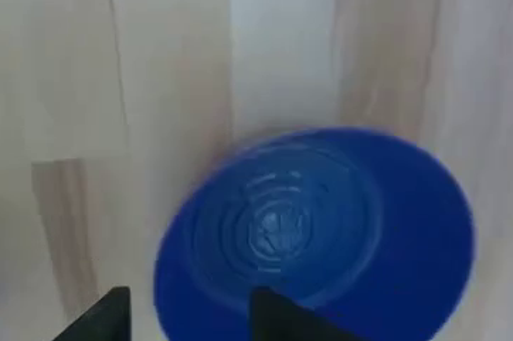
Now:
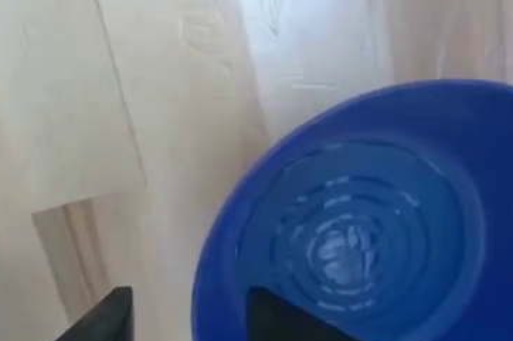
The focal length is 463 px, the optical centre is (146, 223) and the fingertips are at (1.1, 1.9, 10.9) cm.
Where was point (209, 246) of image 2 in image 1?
[175, 217]
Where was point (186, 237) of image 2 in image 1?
[158, 207]
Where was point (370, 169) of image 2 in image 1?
[307, 176]
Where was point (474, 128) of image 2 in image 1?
[388, 167]
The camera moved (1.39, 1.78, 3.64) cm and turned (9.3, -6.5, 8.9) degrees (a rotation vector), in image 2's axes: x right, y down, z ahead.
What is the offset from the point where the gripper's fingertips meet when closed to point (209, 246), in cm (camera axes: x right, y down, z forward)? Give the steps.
Same point in image 1: (175, 217)
Lens distortion: small
With the camera's turn undone = (175, 217) rotated by (-9.3, 6.5, -8.9) degrees = (233, 284)
Disparity in y = 284 − 246 = 38 px
Pixels from centre = 284 − 223 = 61 px
Depth = (focal length × move down − pixels from centre × move ahead) ÷ disparity = (463 × 1.78 − 61 × 3.64) ÷ 38 = (824.14 − 222.04) ÷ 38 = 602.1 ÷ 38 = 15.8 cm
Right of the camera = (x − centre x) × depth ÷ focal length = (209 − 146) × 15.8 ÷ 463 = 2.1 cm
Down from the camera = (y − centre y) × depth ÷ focal length = (246 − 223) × 15.8 ÷ 463 = 0.8 cm
Offset = (right, down, depth) − fingertips = (2.1, 0.8, 15.8) − (1.1, 1.9, 10.9) = (1.0, -1.1, 4.9) cm
Is that point where the fingertips would close? no
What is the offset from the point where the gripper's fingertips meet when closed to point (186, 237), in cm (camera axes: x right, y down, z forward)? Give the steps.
Same point in image 1: (158, 207)
Lens distortion: small
With the camera's turn undone = (158, 207) rotated by (-9.3, 6.5, -8.9) degrees = (214, 277)
Disparity in y = 277 − 237 = 40 px
Pixels from centre = 277 − 223 = 54 px
Depth = (focal length × move down − pixels from centre × move ahead) ÷ disparity = (463 × 1.78 − 54 × 3.64) ÷ 40 = (824.14 − 196.56) ÷ 40 = 627.58 ÷ 40 = 15.7 cm
Right of the camera = (x − centre x) × depth ÷ focal length = (186 − 146) × 15.7 ÷ 463 = 1.4 cm
Down from the camera = (y − centre y) × depth ÷ focal length = (237 − 223) × 15.7 ÷ 463 = 0.5 cm
Offset = (right, down, depth) − fingertips = (1.4, 0.5, 15.7) − (1.1, 1.9, 10.9) = (0.3, -1.4, 4.8) cm
Is that point where the fingertips would close? no
